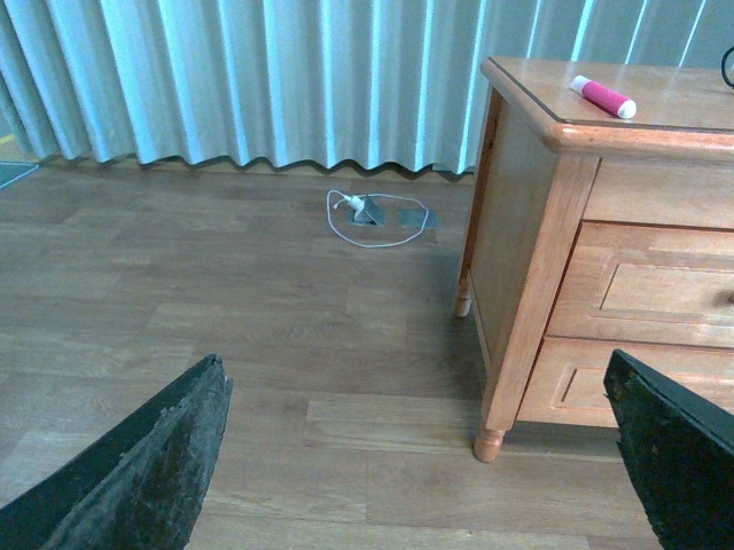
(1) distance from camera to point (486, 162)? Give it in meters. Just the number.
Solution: 0.771
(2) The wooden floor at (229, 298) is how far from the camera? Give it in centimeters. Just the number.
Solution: 104.5
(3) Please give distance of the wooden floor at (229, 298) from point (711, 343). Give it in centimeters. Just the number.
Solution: 88.2
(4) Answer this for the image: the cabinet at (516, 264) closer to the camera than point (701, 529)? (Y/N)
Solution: N
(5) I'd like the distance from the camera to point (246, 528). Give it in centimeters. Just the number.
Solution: 60.5
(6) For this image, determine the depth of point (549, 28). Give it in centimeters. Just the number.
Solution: 140.1
